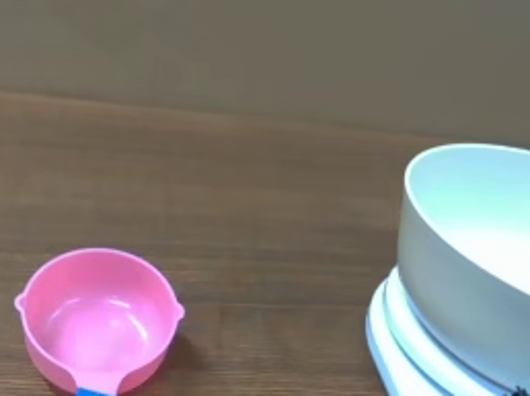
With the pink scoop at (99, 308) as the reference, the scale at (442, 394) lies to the right in the picture.
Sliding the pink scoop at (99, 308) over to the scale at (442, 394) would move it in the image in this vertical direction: down.
